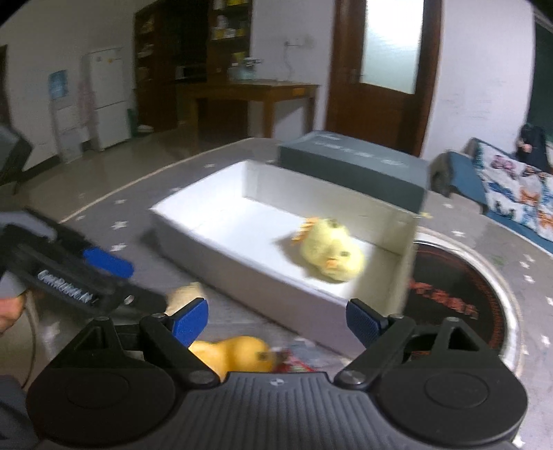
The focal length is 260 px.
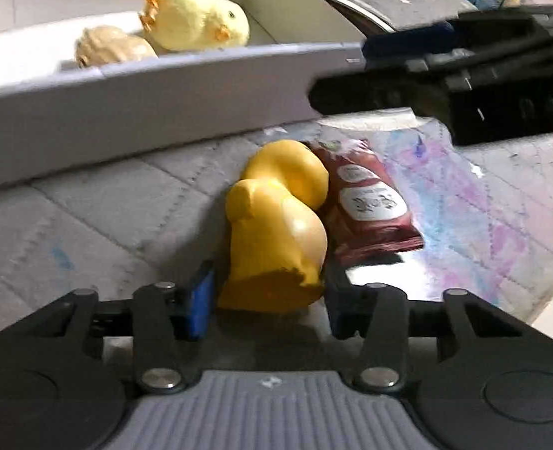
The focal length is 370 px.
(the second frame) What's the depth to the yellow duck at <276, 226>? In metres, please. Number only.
0.148
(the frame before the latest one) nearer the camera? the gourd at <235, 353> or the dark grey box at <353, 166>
gourd
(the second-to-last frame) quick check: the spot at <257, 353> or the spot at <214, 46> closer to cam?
spot at <257, 353>
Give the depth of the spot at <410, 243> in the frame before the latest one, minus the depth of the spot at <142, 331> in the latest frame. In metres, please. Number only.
0.185
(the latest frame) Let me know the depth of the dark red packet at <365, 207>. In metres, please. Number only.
0.194
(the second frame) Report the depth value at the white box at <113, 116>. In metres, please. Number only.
0.168
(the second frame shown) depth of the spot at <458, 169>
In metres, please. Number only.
0.301
